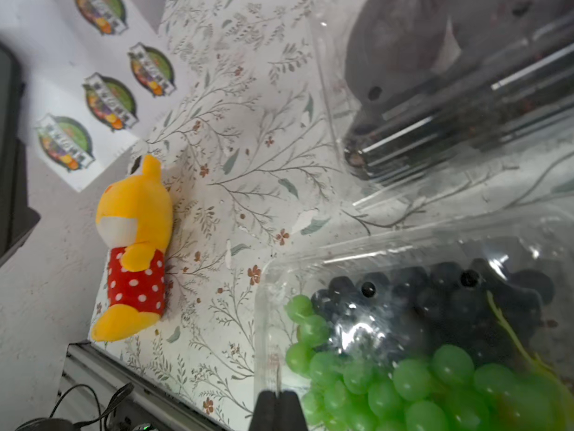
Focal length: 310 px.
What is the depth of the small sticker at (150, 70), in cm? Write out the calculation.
True span: about 1.6 cm
Opposite edges: (139, 82), (165, 56)
Span in pixels = sqrt((165 - 139)^2 + (82 - 56)^2) = 37 px
Distance = focal length * true span / span in pixels = 310 * 1.6 / 37 = 13.4 cm
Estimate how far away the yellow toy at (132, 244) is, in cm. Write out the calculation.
True span: about 17.3 cm
Opposite edges: (129, 335), (135, 174)
Span in pixels = sqrt((135 - 129)^2 + (335 - 174)^2) = 161 px
Distance = focal length * true span / span in pixels = 310 * 17.3 / 161 = 33.3 cm
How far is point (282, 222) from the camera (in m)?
0.302
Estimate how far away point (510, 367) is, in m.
0.144
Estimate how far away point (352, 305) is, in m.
0.196
